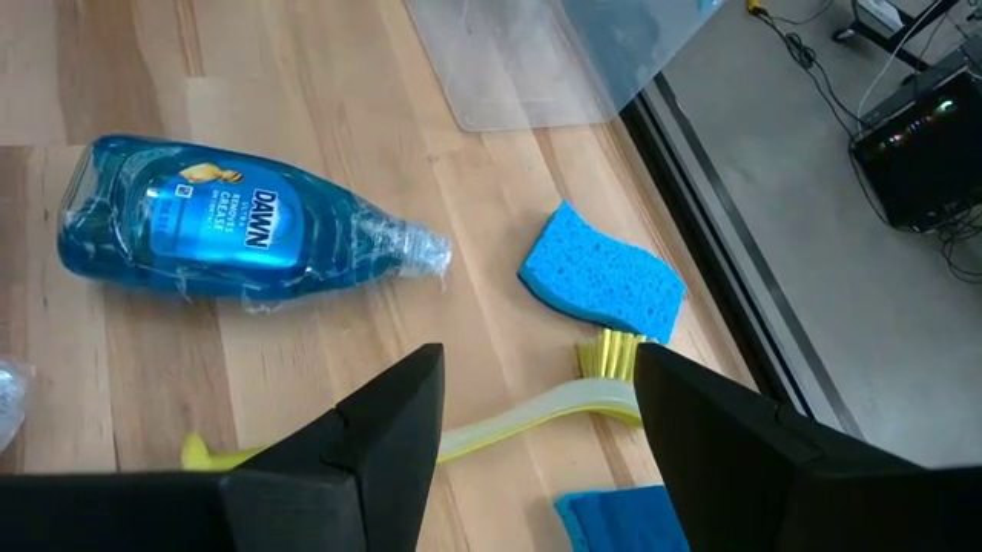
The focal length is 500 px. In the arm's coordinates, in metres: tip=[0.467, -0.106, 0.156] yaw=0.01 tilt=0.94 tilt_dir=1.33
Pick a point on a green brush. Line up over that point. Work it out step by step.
Green brush: at (522, 414)
Going straight down, the gripper lands at: (415, 478)
Gap right in the image: about 0.050 m
Gap up in the image: about 0.032 m
Image right, in the arm's axes = (cos(yaw), sin(yaw)) = (cos(0.01), sin(0.01)) = (1.000, 0.010)
Image up, in the arm's axes = (-sin(yaw), cos(yaw)) = (-0.010, 1.000)
Move = gap right * image right + gap up * image up = 0.050 * (1.000, 0.010) + 0.032 * (-0.010, 1.000) = (0.050, 0.033) m
New position = tip + move = (0.467, -0.106) + (0.050, 0.033) = (0.517, -0.073) m
Length of the move = sqrt(0.050^2 + 0.033^2) = 0.060 m
Lined up already (within 0.02 m)? 0.060 >= 0.02, so no
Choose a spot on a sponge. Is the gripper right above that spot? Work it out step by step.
Sponge: at (602, 276)
Going straight down, the gripper lands at: (415, 478)
Gap right in the image: about 0.105 m
Gap up in the image: about 0.125 m
Image right, in the arm's axes = (cos(yaw), sin(yaw)) = (cos(0.01), sin(0.01)) = (1.000, 0.010)
Image up, in the arm's axes = (-sin(yaw), cos(yaw)) = (-0.010, 1.000)
Move = gap right * image right + gap up * image up = 0.105 * (1.000, 0.010) + 0.125 * (-0.010, 1.000) = (0.104, 0.126) m
New position = tip + move = (0.467, -0.106) + (0.104, 0.126) = (0.571, 0.020) m
Length of the move = sqrt(0.104^2 + 0.126^2) = 0.163 m
Lined up (within 0.02 m)? 0.163 >= 0.02, so no
